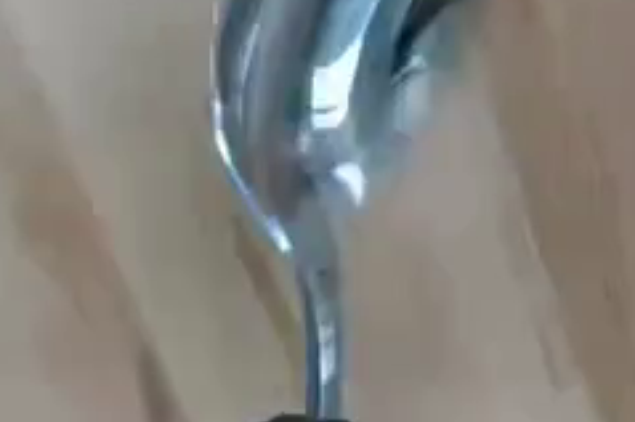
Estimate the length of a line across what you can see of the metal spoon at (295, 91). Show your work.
True span ≈ 2.8 cm
Endpoints: (213, 66), (409, 126)
Span in the image = √((409 − 213)² + (126 − 66)²) = 205 px
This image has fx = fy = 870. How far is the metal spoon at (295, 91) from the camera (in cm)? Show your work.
Distance = focal length × true span / span in the image = 870 × 2.8 / 205 = 11.9 cm
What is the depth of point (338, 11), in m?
0.12
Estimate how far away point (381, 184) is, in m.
0.12
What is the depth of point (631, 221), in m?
0.13
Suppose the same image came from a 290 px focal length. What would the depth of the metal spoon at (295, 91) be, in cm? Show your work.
Distance = focal length × true span / span in the image = 290 × 2.8 / 205 = 4.0 cm
